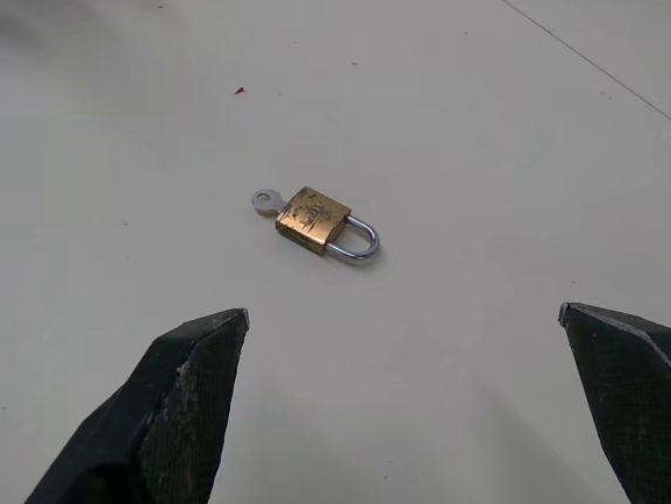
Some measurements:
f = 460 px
- depth of the padlock
Roughly is fine.
- 19cm
- how big is the padlock lengthwise
Roughly is fine.
- 6cm
- Confirm or deny: the padlock is wider than 4.5cm. Write 1 for yes and 0 for no.
- 0
